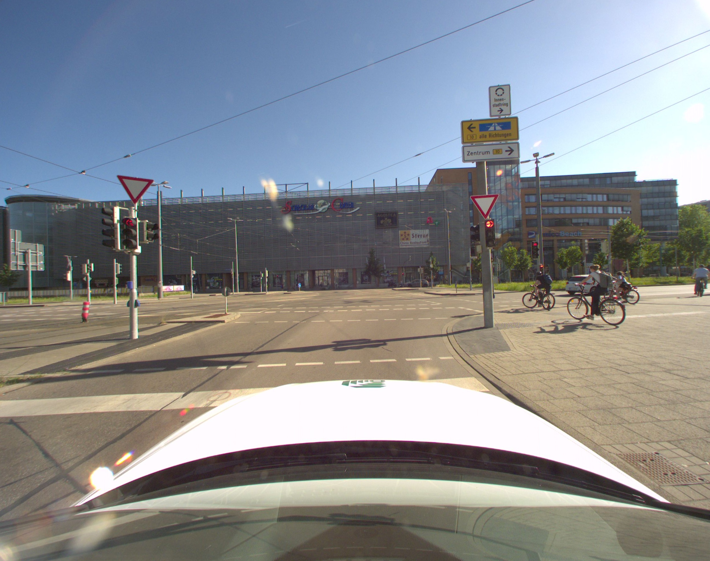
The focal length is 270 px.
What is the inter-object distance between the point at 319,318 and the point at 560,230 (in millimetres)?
77415

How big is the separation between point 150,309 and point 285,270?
47759 mm

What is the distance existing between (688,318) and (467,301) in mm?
9292

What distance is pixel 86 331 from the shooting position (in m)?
8.60

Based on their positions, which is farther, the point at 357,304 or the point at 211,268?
the point at 211,268

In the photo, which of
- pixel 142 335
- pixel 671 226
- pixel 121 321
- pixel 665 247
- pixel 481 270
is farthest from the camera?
pixel 671 226

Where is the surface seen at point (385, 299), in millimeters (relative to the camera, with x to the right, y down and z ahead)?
(1882, 1482, 19396)

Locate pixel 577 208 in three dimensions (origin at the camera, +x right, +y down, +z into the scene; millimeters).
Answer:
(55146, -17480, 67264)

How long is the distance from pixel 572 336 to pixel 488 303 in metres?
9.23

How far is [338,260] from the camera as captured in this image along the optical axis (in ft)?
207

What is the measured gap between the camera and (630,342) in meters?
5.36

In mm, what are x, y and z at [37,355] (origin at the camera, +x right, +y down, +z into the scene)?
(-6761, 1578, 5577)

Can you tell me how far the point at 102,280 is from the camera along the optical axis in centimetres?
6974

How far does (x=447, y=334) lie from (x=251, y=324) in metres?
6.43

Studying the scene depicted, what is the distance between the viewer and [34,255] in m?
22.3

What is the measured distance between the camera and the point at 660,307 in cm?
1017

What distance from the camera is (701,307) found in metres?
9.59

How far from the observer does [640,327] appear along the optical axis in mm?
6727

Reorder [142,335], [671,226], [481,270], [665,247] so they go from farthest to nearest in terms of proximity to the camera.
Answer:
[671,226] > [665,247] > [481,270] > [142,335]

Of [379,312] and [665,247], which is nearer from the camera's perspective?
[379,312]

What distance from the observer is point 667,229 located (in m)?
72.7

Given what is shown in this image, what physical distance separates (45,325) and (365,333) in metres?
12.8

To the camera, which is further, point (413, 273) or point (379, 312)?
point (413, 273)
